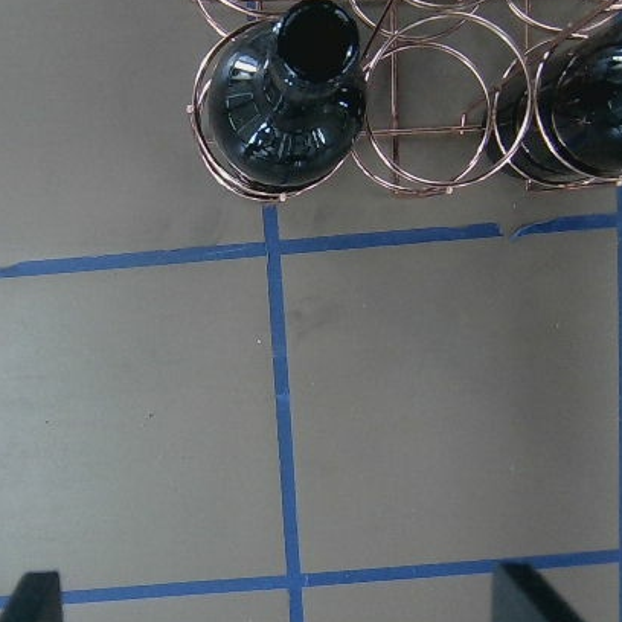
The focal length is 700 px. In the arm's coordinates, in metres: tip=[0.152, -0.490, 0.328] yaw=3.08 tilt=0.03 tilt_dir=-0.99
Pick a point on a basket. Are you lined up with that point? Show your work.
Basket: pixel (416, 110)
Where the gripper would land: (248, 374)
Gap right in the picture ≈ 0.113 m
Gap up in the picture ≈ 0.175 m
Picture right, in the arm's axes = (cos(yaw), sin(yaw)) = (cos(3.08), sin(3.08)) = (-0.998, 0.062)
Picture up, in the arm's axes = (-sin(yaw), cos(yaw)) = (-0.062, -0.998)
Move = gap right × picture right + gap up × picture up = 0.113 × (-0.998, 0.062) + 0.175 × (-0.062, -0.998) = (-0.124, -0.168) m
Goal = tip + move = (0.152, -0.490) + (-0.124, -0.168) = (0.028, -0.658) m
Distance to move = √((-0.124)² + (-0.168)²) = 0.209 m
Lined up (within 0.02 m)? 0.209 ≥ 0.02, so no
